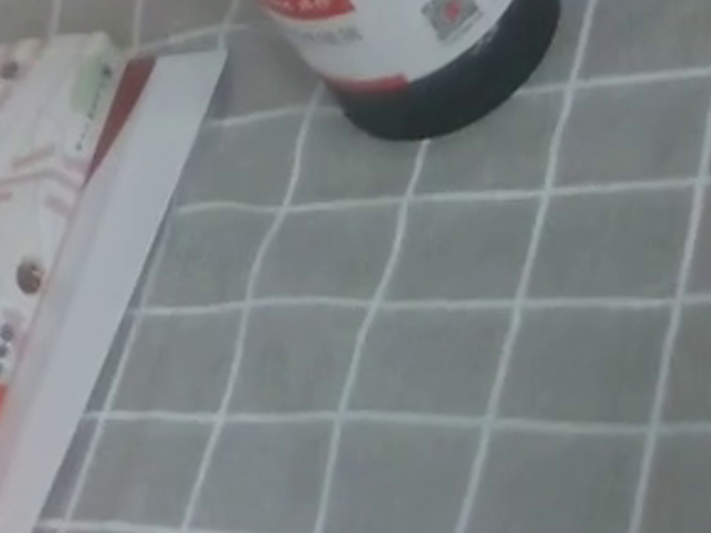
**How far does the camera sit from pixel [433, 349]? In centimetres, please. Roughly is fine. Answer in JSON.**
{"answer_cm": 44}

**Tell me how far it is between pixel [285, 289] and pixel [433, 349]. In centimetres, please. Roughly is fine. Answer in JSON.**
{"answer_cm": 6}

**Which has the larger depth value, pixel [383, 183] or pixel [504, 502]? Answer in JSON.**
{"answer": "pixel [383, 183]"}

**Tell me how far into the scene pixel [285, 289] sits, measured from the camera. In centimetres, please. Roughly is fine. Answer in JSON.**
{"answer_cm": 48}

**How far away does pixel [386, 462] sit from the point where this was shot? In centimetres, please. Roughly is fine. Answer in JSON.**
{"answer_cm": 43}

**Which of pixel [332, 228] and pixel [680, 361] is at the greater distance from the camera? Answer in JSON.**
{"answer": "pixel [332, 228]"}

